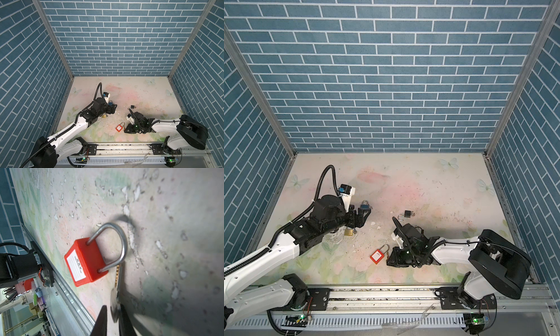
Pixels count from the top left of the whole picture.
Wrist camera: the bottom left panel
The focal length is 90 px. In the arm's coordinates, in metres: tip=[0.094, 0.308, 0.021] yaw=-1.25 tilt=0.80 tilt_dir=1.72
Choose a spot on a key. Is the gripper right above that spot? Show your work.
Key: at (115, 287)
Going straight down, the gripper lands at: (111, 309)
Error right in the image ≈ 0.003 m
Error up in the image ≈ 0.024 m
Image right, in the arm's axes = (cos(yaw), sin(yaw)) = (cos(-1.25), sin(-1.25)) = (0.315, -0.949)
Image up, in the arm's axes = (-sin(yaw), cos(yaw)) = (0.949, 0.315)
Move = error right × image right + error up × image up = 0.003 × (0.315, -0.949) + 0.024 × (0.949, 0.315) = (0.024, 0.005) m
Target = tip + move = (0.094, 0.308) + (0.024, 0.005) = (0.118, 0.313) m
Length of the move = √(0.024² + 0.005²) = 0.025 m
Lined up (within 0.02 m)? 0.025 ≥ 0.02, so no
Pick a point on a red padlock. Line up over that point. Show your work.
Red padlock: at (85, 262)
Going straight down, the gripper lands at: (111, 309)
Error right in the image ≈ -0.020 m
Error up in the image ≈ 0.046 m
Image right, in the arm's axes = (cos(yaw), sin(yaw)) = (cos(-1.25), sin(-1.25)) = (0.315, -0.949)
Image up, in the arm's axes = (-sin(yaw), cos(yaw)) = (0.949, 0.315)
Move = error right × image right + error up × image up = -0.020 × (0.315, -0.949) + 0.046 × (0.949, 0.315) = (0.037, 0.033) m
Target = tip + move = (0.094, 0.308) + (0.037, 0.033) = (0.131, 0.341) m
Length of the move = √(0.037² + 0.033²) = 0.050 m
Lined up before moving (within 0.02 m)? 0.050 ≥ 0.02, so no
